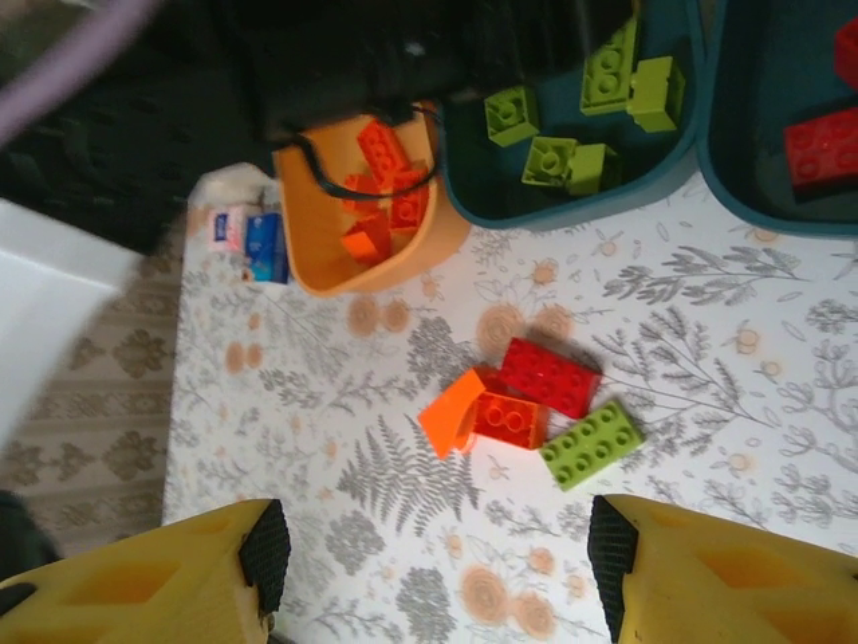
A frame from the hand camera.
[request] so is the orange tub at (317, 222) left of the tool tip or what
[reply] Yes
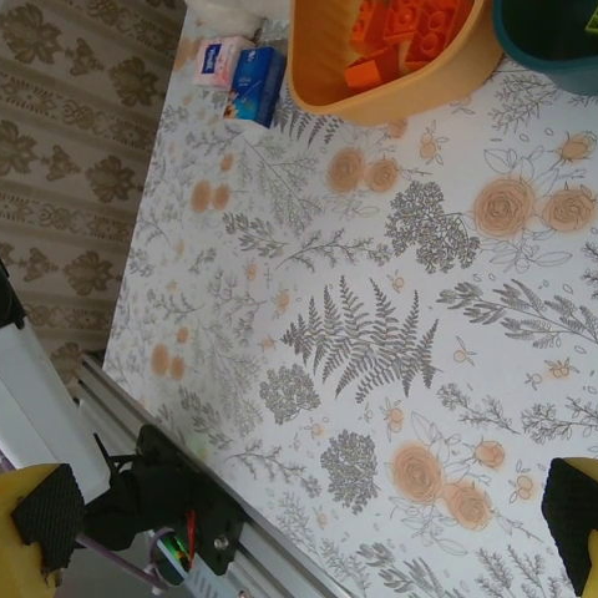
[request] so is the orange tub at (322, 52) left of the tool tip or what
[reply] No
